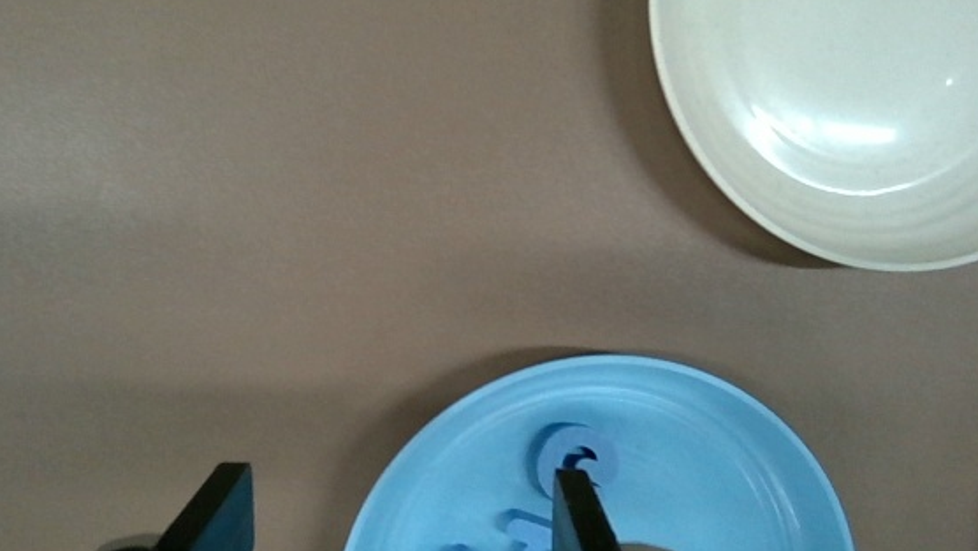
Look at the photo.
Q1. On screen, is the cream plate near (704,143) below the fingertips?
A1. no

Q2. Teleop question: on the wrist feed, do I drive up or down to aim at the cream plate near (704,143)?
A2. up

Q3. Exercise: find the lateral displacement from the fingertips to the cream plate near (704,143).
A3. 10.7 cm right

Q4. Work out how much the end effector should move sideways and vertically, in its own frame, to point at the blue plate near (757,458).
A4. 13.2 cm right; 2.6 cm down

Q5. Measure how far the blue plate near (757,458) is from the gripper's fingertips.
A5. 16.8 cm

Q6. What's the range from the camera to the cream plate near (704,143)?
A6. 25.5 cm

